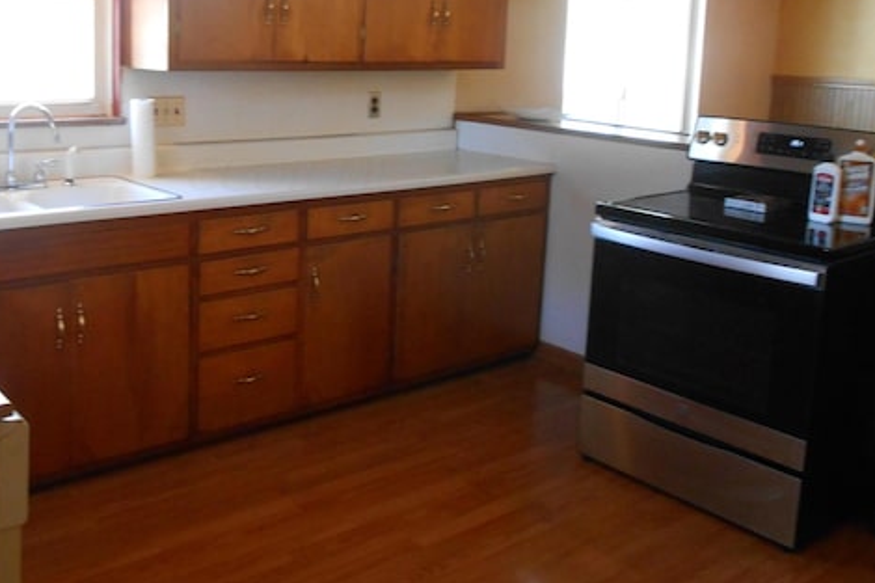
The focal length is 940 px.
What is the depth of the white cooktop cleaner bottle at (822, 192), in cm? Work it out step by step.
Opposite edges: (827, 161), (823, 224)
True span: about 18.9 cm
Apparent span = sqrt((827 - 823)^2 + (224 - 161)^2) = 63 px
Distance = focal length * true span / apparent span = 940 * 18.9 / 63 = 282.0 cm
